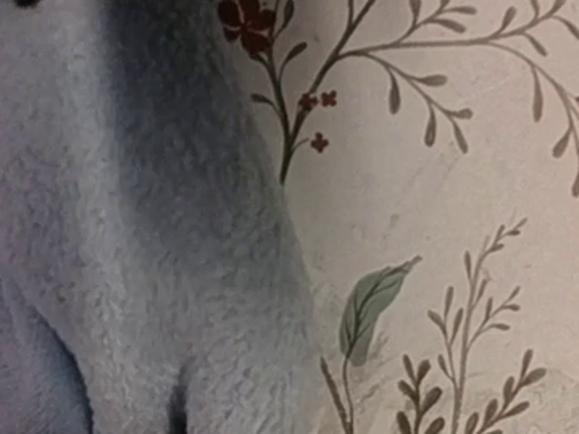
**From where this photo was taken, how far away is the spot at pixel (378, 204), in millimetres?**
121 millimetres.

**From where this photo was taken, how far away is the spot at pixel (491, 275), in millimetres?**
120 millimetres.

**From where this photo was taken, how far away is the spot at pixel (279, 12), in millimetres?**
124 millimetres.

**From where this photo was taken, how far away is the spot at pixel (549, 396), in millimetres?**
117 millimetres.

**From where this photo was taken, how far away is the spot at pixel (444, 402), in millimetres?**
117 millimetres.

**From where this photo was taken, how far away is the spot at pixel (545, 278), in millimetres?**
120 millimetres.

